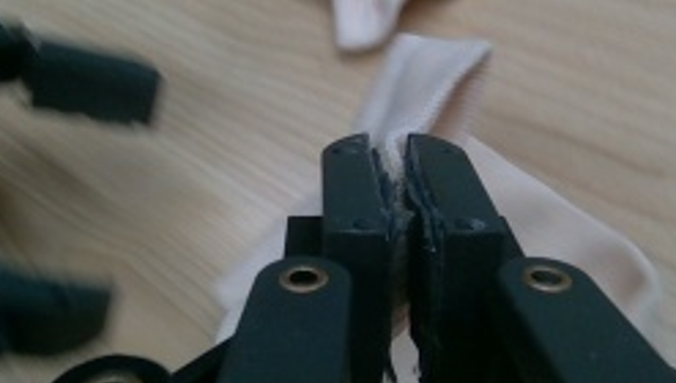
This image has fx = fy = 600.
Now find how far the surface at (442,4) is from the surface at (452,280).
Around 19 cm.
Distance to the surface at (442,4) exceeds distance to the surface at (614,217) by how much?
Around 7 cm.
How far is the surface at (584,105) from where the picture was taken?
Around 20 cm.
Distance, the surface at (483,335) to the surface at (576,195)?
Around 12 cm.
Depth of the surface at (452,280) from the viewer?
Around 7 cm.
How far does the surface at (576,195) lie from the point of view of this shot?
Around 18 cm.
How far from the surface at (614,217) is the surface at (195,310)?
Around 13 cm.
